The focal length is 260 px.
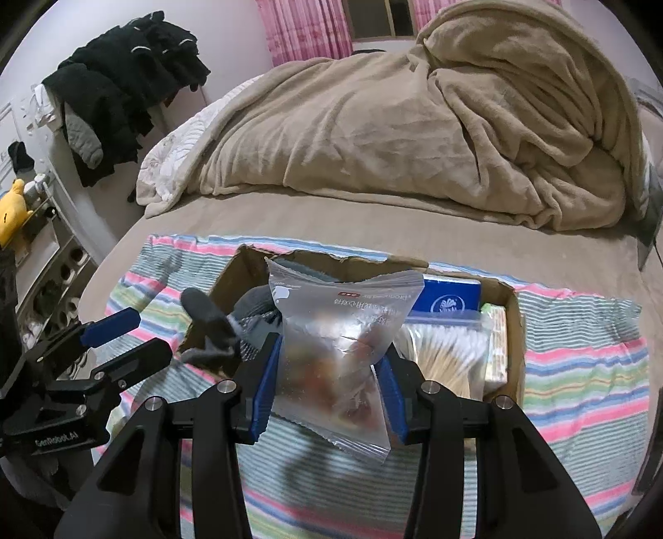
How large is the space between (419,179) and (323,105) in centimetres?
21.6

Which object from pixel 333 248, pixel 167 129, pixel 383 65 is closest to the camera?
pixel 333 248

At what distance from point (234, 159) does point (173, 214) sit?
22.3cm

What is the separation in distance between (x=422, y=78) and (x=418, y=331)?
434 mm

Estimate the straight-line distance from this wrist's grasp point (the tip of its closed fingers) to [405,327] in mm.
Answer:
55

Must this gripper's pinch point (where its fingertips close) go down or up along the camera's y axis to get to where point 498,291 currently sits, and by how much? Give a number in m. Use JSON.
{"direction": "up", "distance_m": 0.021}

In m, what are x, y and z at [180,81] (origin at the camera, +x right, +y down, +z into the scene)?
(-0.946, -1.228, 1.090)

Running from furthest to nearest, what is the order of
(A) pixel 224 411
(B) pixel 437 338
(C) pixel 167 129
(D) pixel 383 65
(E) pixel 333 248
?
(C) pixel 167 129, (D) pixel 383 65, (E) pixel 333 248, (B) pixel 437 338, (A) pixel 224 411

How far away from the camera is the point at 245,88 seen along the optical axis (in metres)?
0.500

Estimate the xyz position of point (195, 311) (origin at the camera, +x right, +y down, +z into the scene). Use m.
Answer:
(-0.099, 0.030, 0.173)

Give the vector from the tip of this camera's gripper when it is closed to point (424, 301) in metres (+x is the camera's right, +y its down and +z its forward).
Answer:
(0.070, -0.015, 0.048)

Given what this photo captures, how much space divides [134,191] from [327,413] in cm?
193.0

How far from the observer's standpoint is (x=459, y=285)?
0.166 m

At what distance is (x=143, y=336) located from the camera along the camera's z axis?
0.288 m

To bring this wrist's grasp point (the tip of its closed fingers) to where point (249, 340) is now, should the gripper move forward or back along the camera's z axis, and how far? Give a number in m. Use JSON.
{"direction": "forward", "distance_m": 0.064}

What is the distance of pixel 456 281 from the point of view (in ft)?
0.547

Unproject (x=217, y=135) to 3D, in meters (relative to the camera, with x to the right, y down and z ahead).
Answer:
(-0.256, -0.319, 0.495)

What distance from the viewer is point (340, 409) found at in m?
0.106

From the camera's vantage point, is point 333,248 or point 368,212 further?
point 368,212

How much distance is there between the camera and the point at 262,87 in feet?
1.603

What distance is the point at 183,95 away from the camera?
1.264m

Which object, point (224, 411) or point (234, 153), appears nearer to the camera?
point (224, 411)

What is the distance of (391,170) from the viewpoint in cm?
36.1

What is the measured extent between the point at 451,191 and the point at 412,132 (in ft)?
0.342

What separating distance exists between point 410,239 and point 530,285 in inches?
6.91

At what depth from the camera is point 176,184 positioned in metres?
0.524

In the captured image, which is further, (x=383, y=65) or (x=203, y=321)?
(x=383, y=65)
